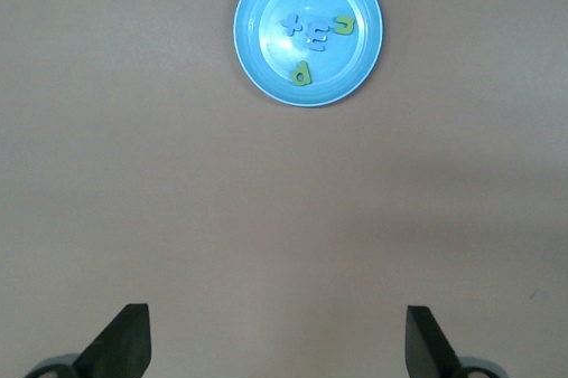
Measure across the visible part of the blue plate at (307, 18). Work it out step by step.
Physical size ≈ 19.9 cm
Edge pixels: (234, 29), (382, 29)
Size in pixels = 382 - 234 = 148 px
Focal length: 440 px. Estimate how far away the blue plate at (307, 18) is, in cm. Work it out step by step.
Depth = focal length · physical size / size in pixels = 440 · 19.9 / 148 = 59.2 cm
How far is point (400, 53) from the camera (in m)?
0.60
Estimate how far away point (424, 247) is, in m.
0.65
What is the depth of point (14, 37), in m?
0.62
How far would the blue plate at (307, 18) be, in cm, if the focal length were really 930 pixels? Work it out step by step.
Depth = focal length · physical size / size in pixels = 930 · 19.9 / 148 = 125.0 cm
